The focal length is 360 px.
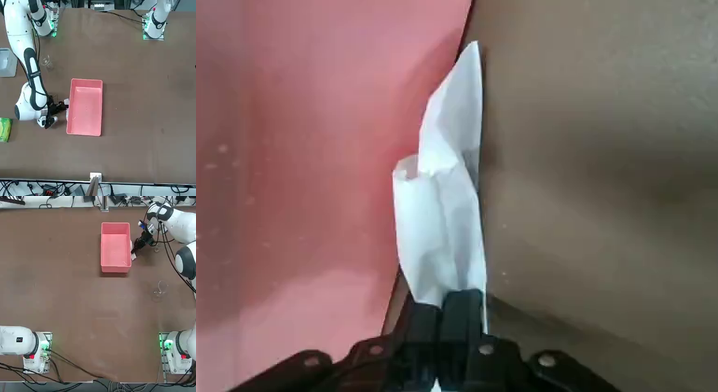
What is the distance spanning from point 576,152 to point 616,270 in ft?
0.14

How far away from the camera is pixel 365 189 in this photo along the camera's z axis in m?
0.15

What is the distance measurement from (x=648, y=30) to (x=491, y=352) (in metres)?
0.11

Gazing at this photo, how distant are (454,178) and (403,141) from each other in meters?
0.03

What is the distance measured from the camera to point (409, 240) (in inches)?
5.73

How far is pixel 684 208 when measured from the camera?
0.355 feet

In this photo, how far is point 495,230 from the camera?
0.522 feet

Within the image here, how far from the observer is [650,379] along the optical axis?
0.12 metres

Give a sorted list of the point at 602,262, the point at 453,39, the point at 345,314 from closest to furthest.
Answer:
the point at 602,262 < the point at 453,39 < the point at 345,314

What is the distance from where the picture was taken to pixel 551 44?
0.13 meters

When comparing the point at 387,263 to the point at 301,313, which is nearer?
the point at 301,313

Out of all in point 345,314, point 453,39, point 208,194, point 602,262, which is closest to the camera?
point 208,194

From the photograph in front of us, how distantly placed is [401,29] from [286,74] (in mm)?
44

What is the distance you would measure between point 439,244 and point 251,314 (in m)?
0.07

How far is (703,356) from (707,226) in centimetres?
4.2

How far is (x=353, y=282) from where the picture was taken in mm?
178

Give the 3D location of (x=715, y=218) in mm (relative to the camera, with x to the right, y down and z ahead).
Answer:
(76, 7, 103)

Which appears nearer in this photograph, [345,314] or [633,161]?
[633,161]

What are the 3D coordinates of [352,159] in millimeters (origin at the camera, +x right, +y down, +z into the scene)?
(-40, -14, 138)

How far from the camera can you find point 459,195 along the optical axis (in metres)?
0.15

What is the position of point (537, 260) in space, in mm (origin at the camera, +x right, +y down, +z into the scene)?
(33, 26, 147)

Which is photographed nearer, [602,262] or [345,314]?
[602,262]

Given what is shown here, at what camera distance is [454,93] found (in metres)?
0.15
